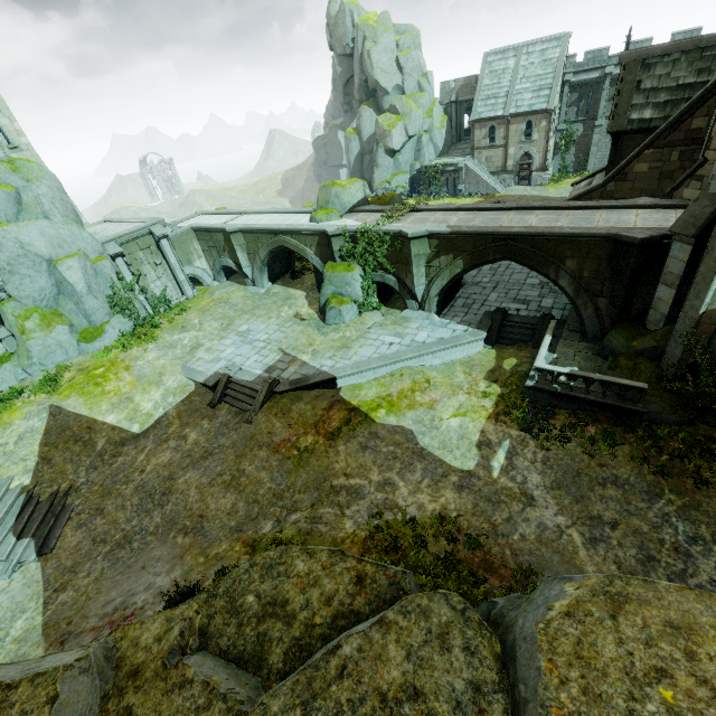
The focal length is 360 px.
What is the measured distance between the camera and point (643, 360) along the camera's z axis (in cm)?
1356

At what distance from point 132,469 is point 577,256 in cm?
2172

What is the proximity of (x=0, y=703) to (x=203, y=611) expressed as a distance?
7.02ft

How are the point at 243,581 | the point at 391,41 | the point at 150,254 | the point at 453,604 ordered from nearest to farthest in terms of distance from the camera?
the point at 453,604 → the point at 243,581 → the point at 150,254 → the point at 391,41

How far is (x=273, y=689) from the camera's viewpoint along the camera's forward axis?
375 cm

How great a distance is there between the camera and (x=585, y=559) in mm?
10734

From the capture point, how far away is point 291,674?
4.24 meters

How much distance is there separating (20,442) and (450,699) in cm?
2186

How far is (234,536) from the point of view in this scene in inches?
526

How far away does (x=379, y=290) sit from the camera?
22922mm

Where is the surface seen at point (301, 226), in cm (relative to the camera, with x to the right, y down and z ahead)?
(-353, -820, 2234)

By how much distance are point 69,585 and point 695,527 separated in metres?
20.3

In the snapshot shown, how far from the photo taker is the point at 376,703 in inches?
131

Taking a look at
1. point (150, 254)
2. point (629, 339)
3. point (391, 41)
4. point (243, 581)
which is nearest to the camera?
point (243, 581)

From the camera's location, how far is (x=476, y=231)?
1648 cm

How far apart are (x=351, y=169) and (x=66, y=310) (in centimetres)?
4283

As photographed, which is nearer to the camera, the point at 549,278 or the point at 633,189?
the point at 549,278

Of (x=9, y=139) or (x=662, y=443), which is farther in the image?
(x=9, y=139)

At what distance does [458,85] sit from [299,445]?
164 feet

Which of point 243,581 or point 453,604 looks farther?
point 243,581

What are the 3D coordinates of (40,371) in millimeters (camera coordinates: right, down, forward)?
(-18798, 829, 21219)

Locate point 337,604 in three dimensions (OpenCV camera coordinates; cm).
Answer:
(-27, 321, 466)

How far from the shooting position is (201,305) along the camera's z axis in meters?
27.5
